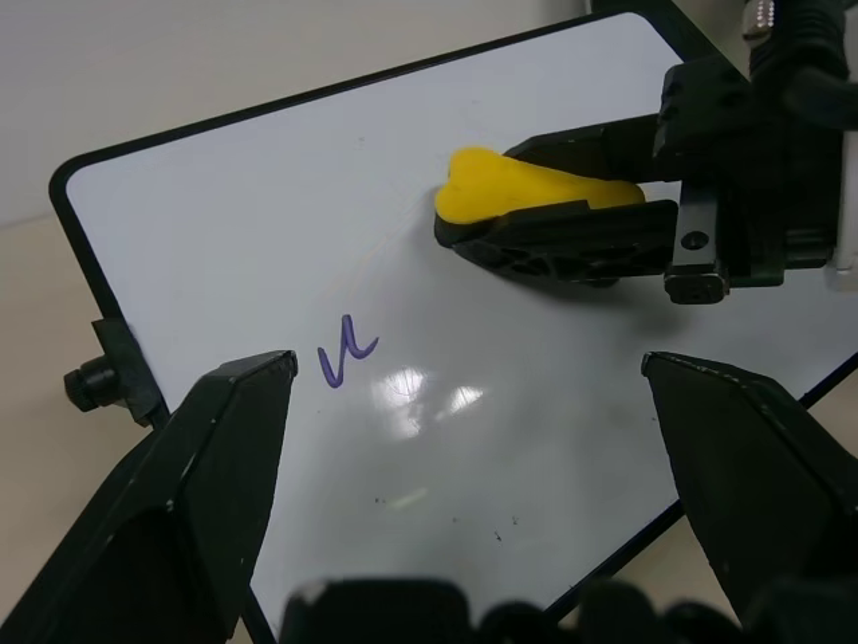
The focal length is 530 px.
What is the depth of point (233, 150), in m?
0.18
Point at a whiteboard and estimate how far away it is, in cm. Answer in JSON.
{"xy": [484, 455], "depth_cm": 15.5}
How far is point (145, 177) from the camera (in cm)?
16.9
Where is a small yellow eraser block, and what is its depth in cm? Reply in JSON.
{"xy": [489, 184], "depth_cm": 16.9}
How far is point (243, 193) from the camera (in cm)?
17.4
